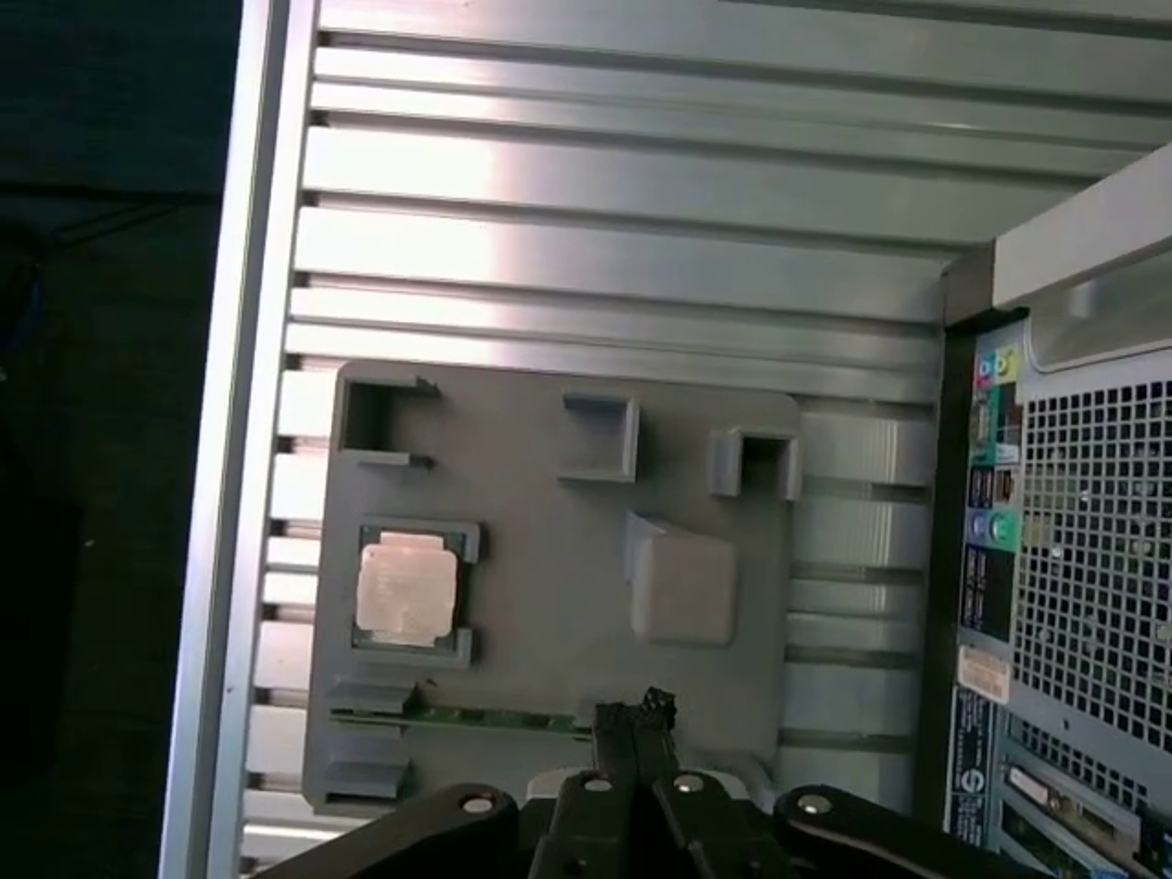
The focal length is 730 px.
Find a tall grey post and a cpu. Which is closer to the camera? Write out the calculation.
Tall grey post: at (682, 583), depth ≈ 19.6 cm
Cpu: at (407, 590), depth ≈ 31.8 cm
Depths: 19.6 < 31.8
Answer: tall grey post
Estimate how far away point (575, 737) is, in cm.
31.5
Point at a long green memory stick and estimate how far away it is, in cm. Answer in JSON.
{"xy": [497, 720], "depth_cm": 32.0}
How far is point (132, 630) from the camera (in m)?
1.16
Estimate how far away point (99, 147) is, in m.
1.18
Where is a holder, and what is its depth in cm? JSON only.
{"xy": [533, 531], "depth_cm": 33.5}
